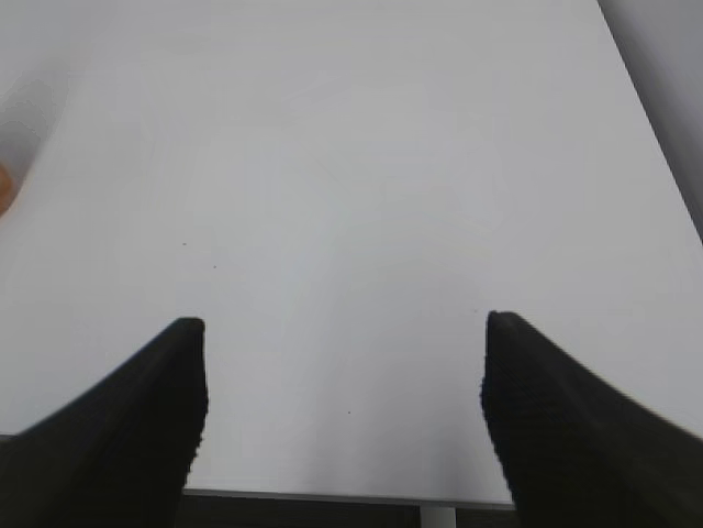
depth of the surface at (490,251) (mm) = 411
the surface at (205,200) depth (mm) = 430
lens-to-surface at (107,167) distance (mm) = 448
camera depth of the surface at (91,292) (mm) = 378
